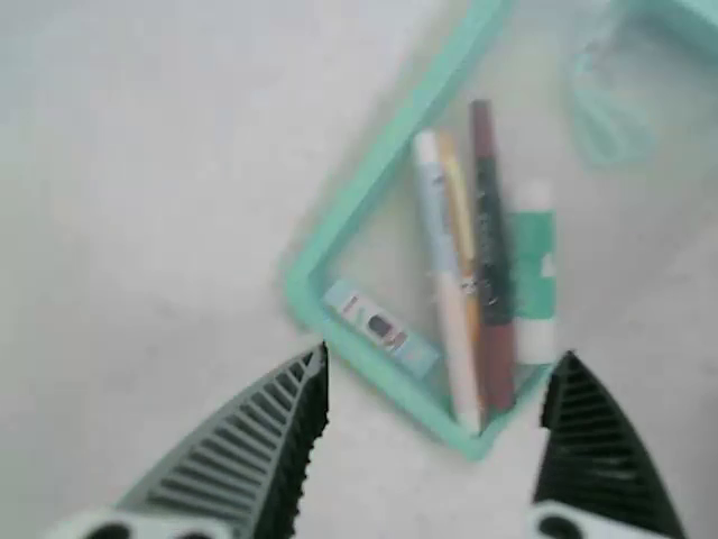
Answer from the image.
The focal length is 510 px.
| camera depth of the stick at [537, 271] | 225mm. |
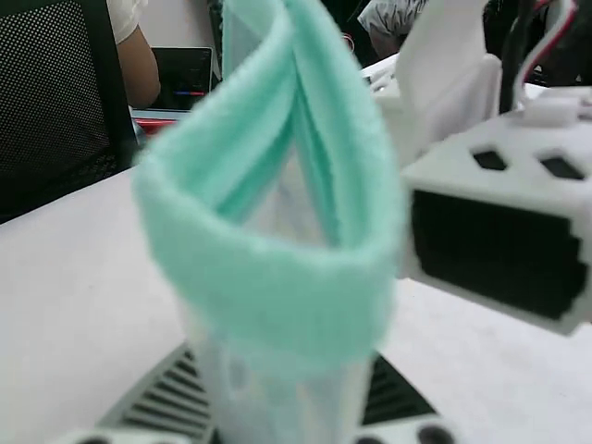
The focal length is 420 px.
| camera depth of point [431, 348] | 253mm. |
